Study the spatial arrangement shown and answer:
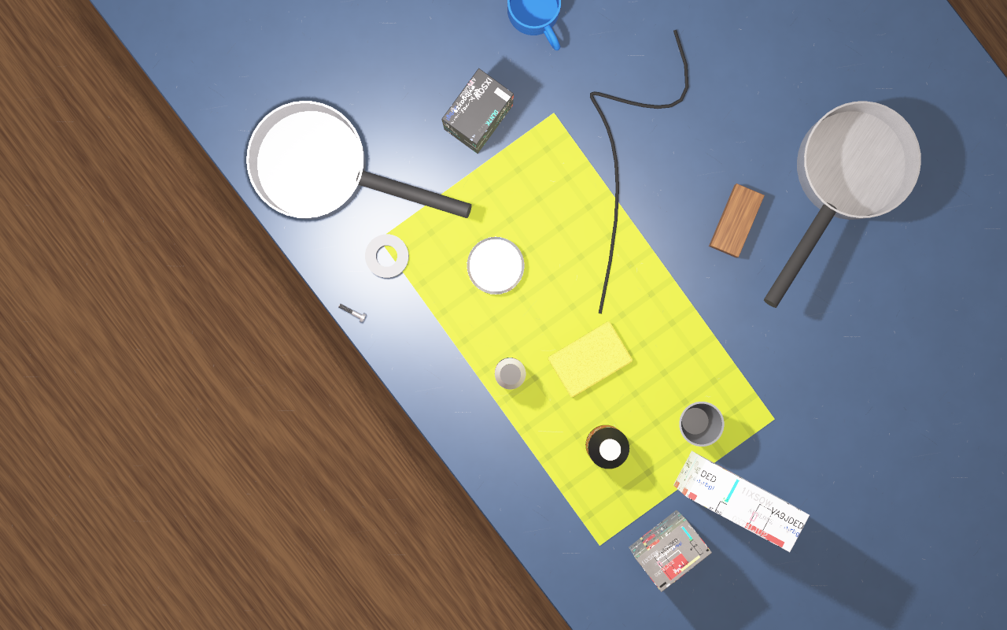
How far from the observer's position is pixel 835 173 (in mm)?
3220

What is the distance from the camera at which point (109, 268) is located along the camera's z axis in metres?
3.951

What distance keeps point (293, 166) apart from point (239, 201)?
75.5 centimetres

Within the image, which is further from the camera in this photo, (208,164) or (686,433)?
(208,164)

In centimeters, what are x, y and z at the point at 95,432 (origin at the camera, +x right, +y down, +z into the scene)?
(-74.8, 21.6, 394.9)

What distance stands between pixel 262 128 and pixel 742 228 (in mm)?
723

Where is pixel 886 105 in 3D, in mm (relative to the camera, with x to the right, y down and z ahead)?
(573, -314, 3225)

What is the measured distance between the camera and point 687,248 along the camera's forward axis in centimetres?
322.3

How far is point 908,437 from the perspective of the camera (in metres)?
3.222

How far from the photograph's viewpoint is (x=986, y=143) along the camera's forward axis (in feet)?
10.582

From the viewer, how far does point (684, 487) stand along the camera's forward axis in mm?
3073

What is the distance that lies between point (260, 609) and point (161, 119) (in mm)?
917

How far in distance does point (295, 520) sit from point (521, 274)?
96.8 centimetres

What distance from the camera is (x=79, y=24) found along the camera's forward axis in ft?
12.974

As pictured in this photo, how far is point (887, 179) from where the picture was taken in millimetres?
3220

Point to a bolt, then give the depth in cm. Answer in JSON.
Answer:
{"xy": [353, 313], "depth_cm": 320.9}

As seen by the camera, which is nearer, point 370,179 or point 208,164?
point 370,179
